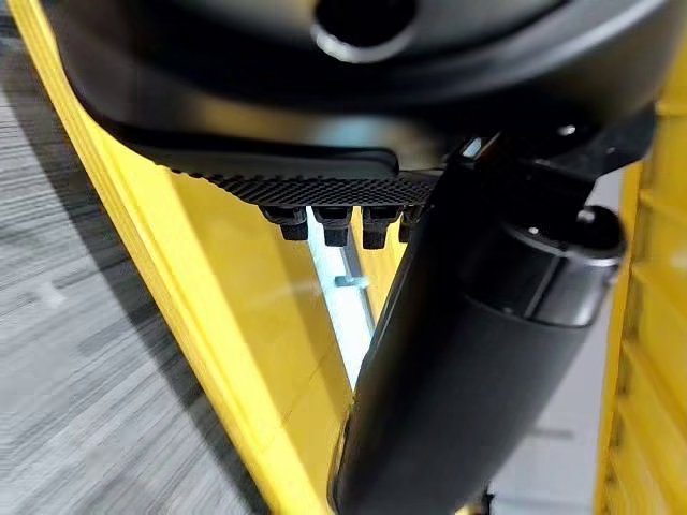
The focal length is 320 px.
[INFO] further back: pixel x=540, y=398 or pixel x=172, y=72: pixel x=540, y=398
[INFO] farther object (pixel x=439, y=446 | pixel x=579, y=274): pixel x=439, y=446
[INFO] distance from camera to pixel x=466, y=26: 0.041 meters
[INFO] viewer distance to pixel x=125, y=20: 0.041 meters
